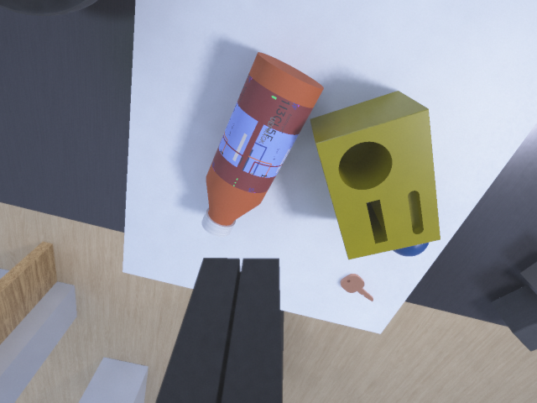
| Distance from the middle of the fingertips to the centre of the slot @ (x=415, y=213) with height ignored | 13.0 centimeters |
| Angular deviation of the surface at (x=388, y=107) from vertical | 0 degrees |
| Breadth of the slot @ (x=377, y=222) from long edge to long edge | 1.0 centimeters |
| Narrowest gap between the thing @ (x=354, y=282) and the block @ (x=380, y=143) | 7.8 centimeters |
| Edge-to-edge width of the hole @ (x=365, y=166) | 3.8 centimeters |
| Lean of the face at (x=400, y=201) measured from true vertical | 90 degrees |
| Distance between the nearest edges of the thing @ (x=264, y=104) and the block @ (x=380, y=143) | 0.7 centimeters |
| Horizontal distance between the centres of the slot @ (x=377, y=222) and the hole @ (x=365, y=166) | 5.1 centimeters |
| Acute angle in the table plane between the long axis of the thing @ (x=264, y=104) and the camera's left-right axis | 64 degrees |
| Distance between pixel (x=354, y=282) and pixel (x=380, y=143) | 20.0 centimeters |
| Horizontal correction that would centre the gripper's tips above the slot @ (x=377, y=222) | 11.1 centimeters |
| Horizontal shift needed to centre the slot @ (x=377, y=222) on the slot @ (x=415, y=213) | 2.9 centimeters |
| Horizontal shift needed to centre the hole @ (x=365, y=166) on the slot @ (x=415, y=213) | 5.9 centimeters |
